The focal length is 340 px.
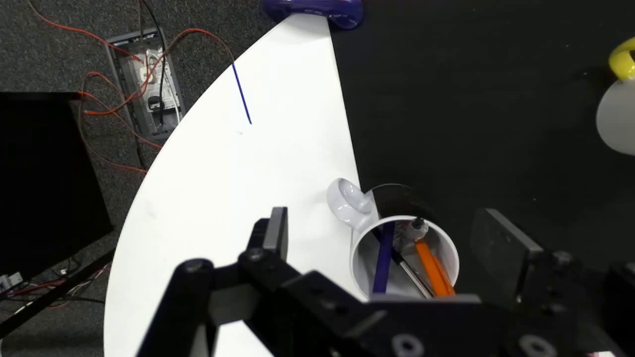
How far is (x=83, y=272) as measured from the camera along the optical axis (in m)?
1.055

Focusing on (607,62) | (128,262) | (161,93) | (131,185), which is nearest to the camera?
(607,62)

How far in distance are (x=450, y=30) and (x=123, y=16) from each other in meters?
1.112

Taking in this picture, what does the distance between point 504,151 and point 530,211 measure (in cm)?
7.1

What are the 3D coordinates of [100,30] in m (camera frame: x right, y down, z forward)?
(-0.681, -0.476, 1.094)

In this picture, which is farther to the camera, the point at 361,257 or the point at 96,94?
the point at 96,94

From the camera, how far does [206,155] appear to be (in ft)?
1.259

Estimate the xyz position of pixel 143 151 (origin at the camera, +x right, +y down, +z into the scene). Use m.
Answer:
(-0.587, -0.091, 1.182)

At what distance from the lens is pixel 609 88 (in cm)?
31.5

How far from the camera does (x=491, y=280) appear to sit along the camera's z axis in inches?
14.84

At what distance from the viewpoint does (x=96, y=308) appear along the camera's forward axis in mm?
1392

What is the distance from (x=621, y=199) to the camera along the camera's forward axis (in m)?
0.340

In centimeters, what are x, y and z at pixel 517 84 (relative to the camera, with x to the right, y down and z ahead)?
(19.7, -9.0, 32.6)

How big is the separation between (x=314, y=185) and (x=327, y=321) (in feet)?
0.979

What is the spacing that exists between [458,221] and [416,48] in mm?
185

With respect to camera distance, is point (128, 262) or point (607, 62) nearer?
point (607, 62)

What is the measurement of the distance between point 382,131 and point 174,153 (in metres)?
0.234

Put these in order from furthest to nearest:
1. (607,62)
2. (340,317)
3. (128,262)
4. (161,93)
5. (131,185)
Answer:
(131,185) > (161,93) > (128,262) > (607,62) > (340,317)

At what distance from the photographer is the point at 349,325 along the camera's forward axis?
7.8 cm

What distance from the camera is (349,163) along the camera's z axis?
366mm

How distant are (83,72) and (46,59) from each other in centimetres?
13.5

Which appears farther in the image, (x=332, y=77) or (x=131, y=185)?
(x=131, y=185)

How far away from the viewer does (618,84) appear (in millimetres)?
307
